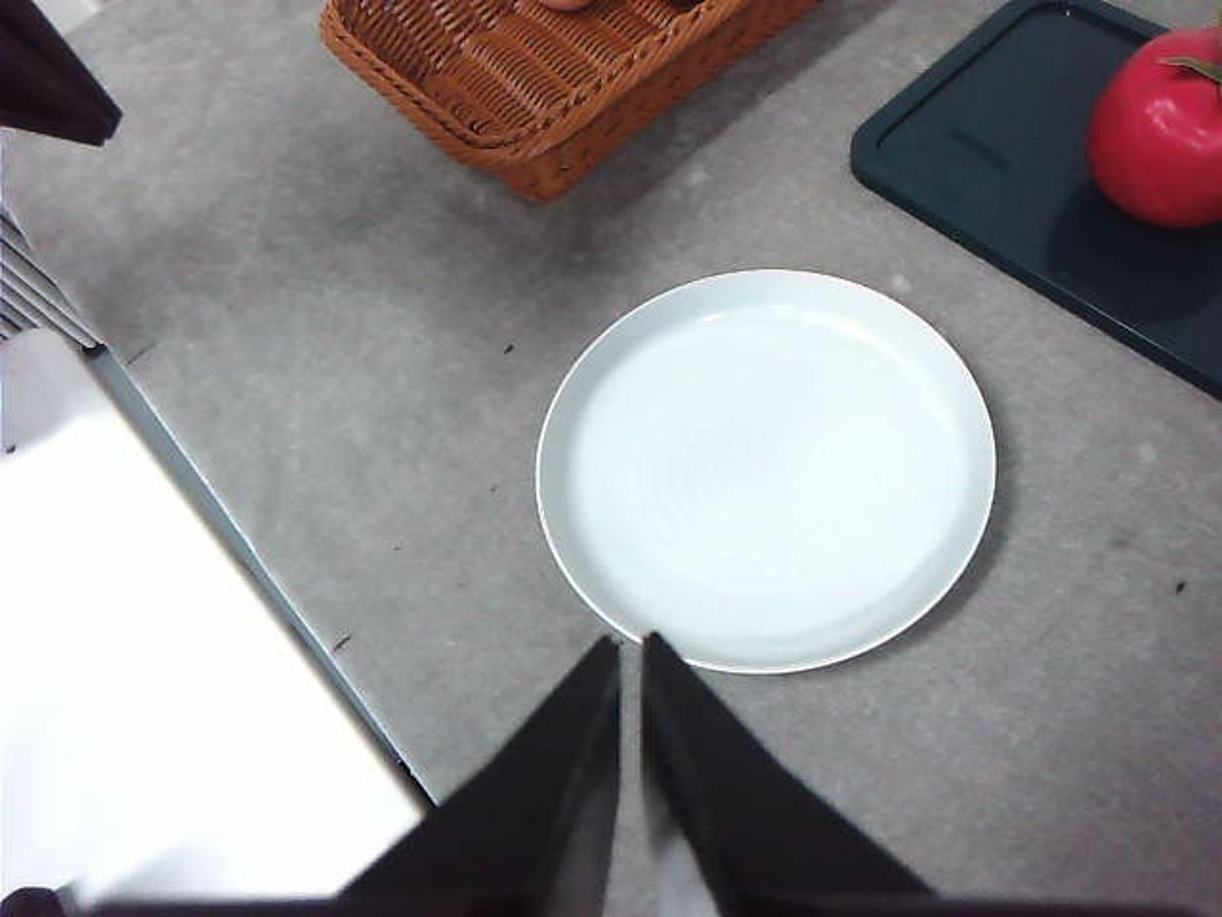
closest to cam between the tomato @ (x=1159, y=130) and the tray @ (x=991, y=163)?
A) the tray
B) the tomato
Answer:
B
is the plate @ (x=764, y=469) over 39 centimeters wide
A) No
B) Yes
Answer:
A
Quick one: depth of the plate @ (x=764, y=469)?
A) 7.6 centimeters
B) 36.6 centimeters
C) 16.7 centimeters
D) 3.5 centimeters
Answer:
B
